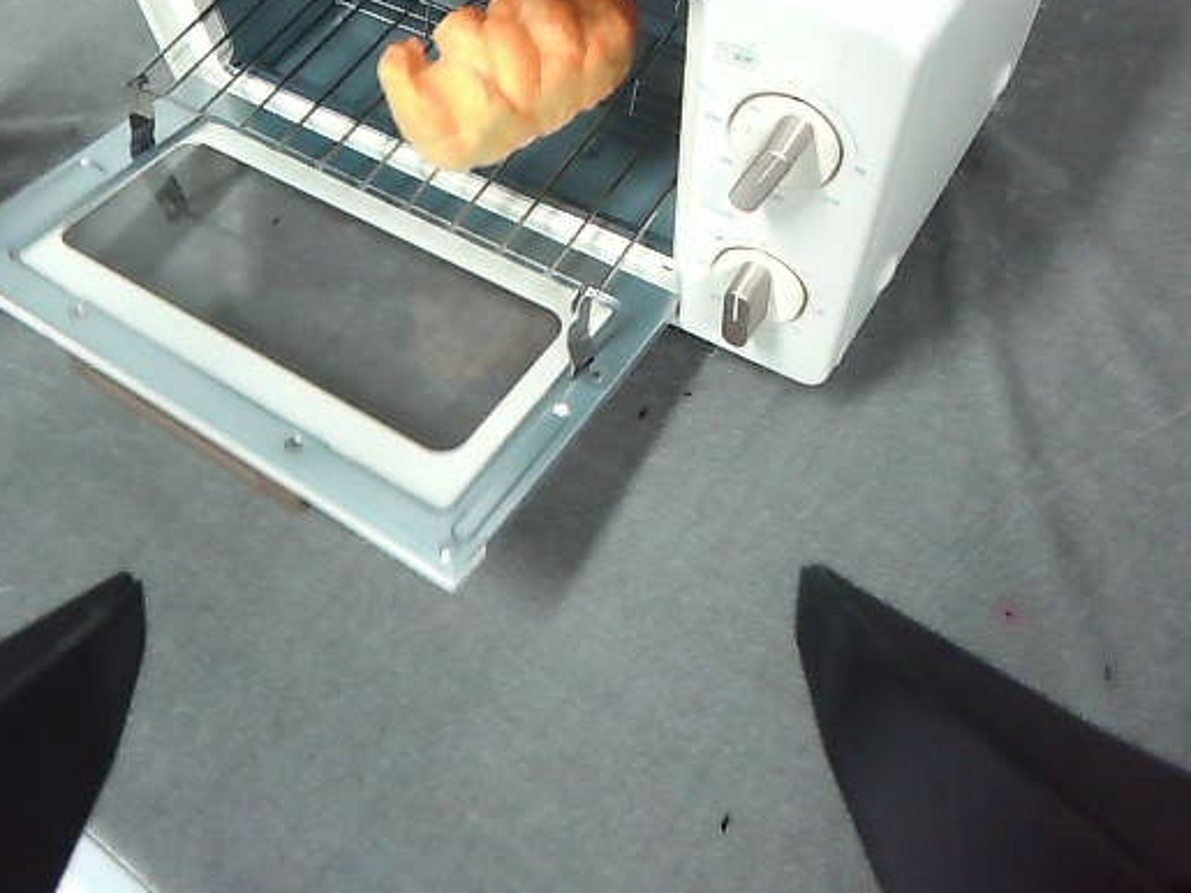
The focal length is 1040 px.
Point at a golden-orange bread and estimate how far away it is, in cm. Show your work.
Location: (521, 65)
Endpoints: (398, 128), (632, 2)
Apparent span = √((632 − 398)² + (128 − 2)²) = 266 px
Physical span ≈ 9.8 cm
Distance = focal length × physical span / apparent span = 1040 × 9.8 / 266 = 38.3 cm
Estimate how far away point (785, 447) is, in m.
0.436
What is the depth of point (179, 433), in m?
0.475
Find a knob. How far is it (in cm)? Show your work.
Location: (792, 137)
Endpoints: (733, 204), (807, 121)
Apparent span = √((807 − 733)² + (204 − 121)²) = 111 px
Physical span ≈ 3.3 cm
Distance = focal length × physical span / apparent span = 1040 × 3.3 / 111 = 30.9 cm
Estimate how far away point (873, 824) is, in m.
0.104
